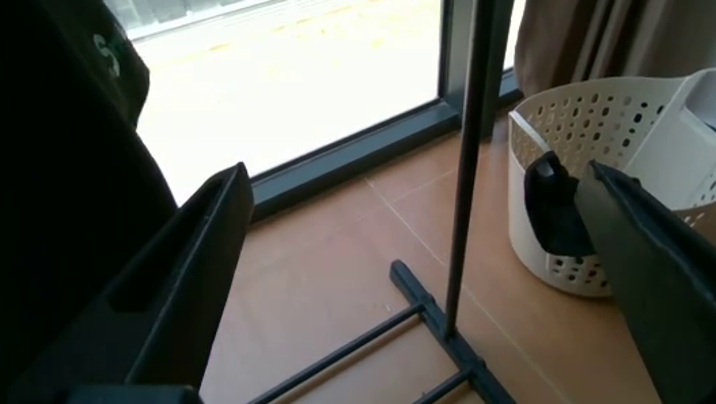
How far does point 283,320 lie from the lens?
3.444 feet

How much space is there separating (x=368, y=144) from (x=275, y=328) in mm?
638

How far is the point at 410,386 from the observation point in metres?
0.90

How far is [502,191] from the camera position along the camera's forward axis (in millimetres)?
1290

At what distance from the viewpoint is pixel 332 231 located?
49.32 inches

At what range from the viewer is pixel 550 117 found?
1023 mm

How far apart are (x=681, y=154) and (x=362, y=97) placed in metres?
0.84

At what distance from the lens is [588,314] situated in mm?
958

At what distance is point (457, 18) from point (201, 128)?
0.80 m

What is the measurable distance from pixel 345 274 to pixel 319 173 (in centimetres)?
34.0

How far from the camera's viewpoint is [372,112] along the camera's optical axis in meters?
1.41

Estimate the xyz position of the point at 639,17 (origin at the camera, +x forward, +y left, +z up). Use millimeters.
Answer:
(1099, -734, 483)

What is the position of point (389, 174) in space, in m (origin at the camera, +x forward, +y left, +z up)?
(1.417, -0.101, 0.087)

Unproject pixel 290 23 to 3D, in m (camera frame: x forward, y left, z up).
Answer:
(1.094, 0.166, 0.438)

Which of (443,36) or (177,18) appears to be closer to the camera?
(177,18)

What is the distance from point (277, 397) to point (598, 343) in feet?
2.21

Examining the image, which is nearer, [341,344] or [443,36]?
[341,344]

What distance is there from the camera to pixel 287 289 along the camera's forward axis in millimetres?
1119

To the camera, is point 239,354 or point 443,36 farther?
point 443,36

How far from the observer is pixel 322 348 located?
0.98 meters

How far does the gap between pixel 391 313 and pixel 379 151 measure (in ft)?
1.80
